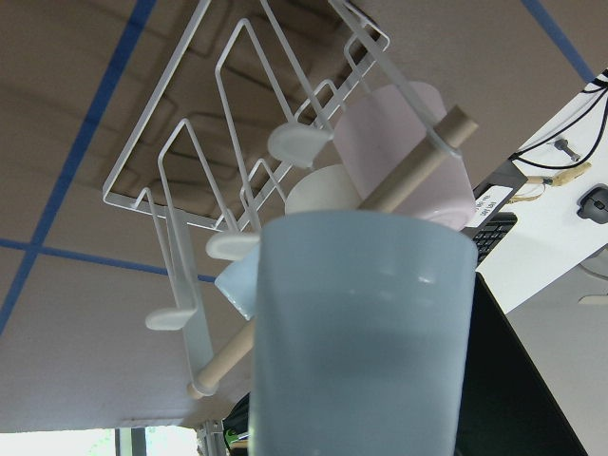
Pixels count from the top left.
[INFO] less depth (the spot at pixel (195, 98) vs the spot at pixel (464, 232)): The spot at pixel (195, 98).
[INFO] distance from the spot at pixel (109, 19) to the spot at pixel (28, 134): 10.7 cm.
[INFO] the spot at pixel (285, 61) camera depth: 32.7 cm.
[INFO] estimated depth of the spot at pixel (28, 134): 31.4 cm.
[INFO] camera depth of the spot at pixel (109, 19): 27.5 cm.
